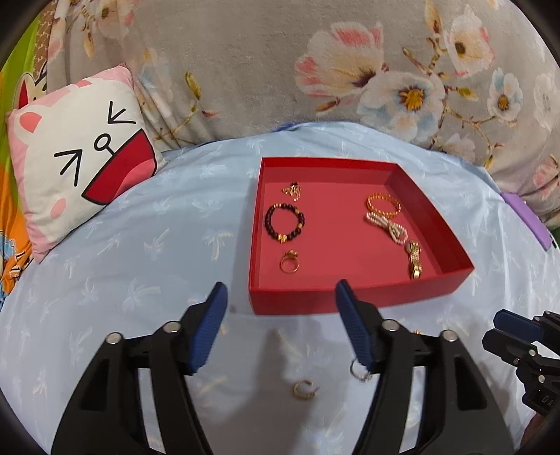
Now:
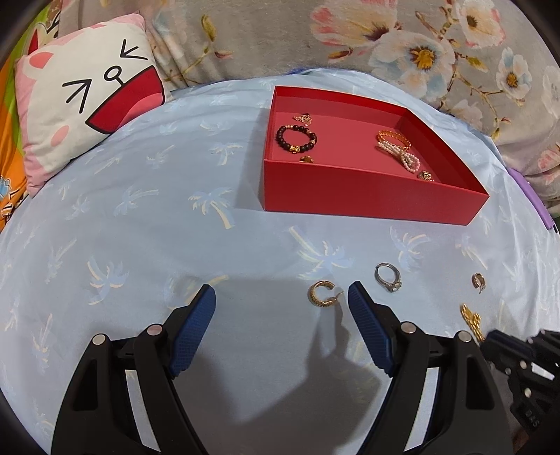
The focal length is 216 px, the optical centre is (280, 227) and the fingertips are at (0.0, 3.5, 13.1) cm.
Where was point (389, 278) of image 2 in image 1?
[363, 370]
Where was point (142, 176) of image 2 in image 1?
[142, 268]
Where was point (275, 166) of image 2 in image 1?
[258, 292]
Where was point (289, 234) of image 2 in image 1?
[276, 338]
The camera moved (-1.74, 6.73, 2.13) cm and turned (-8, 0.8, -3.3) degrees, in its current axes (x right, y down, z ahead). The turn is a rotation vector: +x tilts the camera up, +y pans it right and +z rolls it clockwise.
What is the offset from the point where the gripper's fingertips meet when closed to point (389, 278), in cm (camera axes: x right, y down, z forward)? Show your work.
Same point in image 1: (363, 370)
Lens distortion: too large to triangulate
Estimated depth ≈ 14.0 cm
Right of the camera ≈ 8.0 cm
Down from the camera ≈ 3.8 cm
From the fingertips = (right, down, depth) - fingertips = (8.0, 3.8, 14.0) - (0.0, 3.5, 13.1) = (8.0, 0.3, 0.9) cm
Between the fingers? no
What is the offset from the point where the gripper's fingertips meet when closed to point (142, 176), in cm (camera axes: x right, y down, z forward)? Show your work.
Same point in image 1: (142, 268)
Lens distortion: too large to triangulate
Estimated depth ≈ 20.3 cm
Right of the camera ≈ -15.5 cm
Down from the camera ≈ -5.7 cm
From the fingertips = (right, down, depth) - fingertips = (-15.5, -5.7, 20.3) - (0.0, 3.5, 13.1) = (-15.5, -9.2, 7.2) cm
Between the fingers? no
